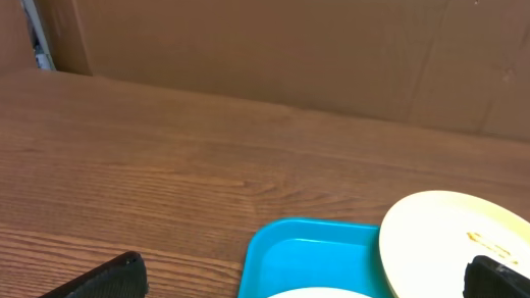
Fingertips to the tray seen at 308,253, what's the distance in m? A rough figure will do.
It measures 0.23 m.
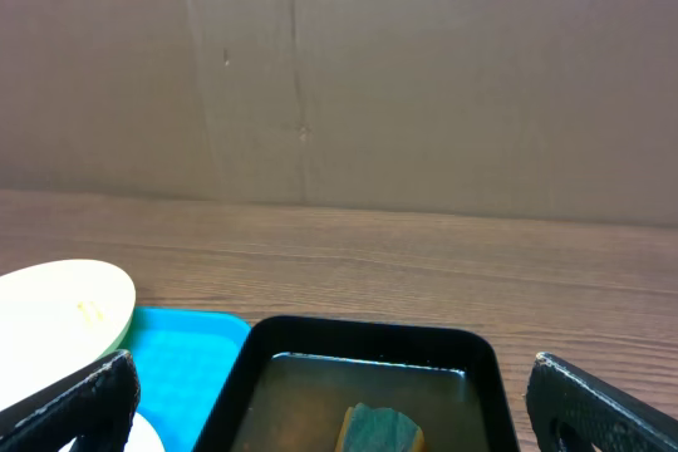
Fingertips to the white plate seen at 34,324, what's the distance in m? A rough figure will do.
It measures 0.41 m.
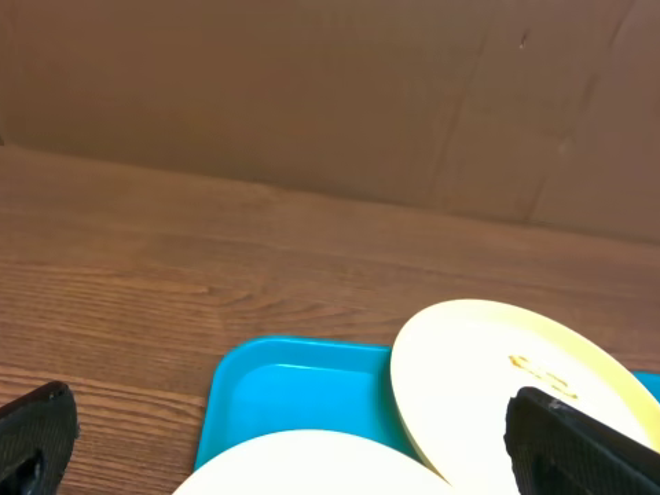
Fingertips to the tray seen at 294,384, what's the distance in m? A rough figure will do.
It measures 0.23 m.
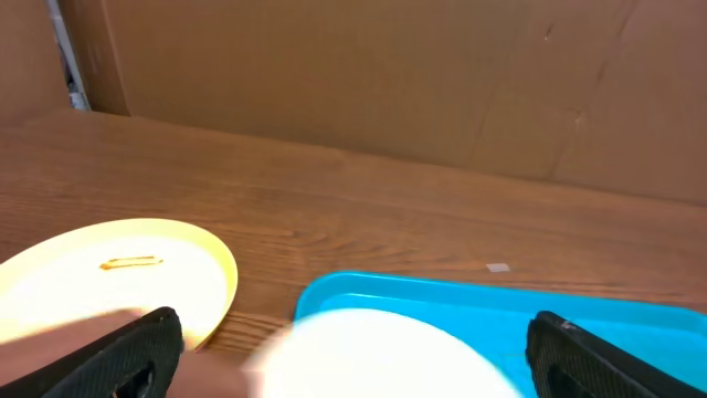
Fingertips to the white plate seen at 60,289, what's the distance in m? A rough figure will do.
It measures 0.31 m.
